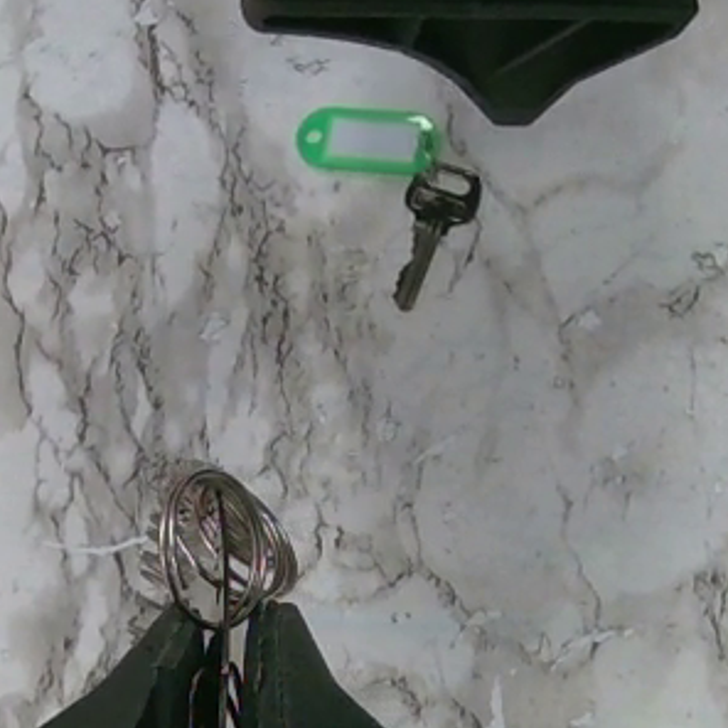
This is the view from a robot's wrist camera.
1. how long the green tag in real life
48mm
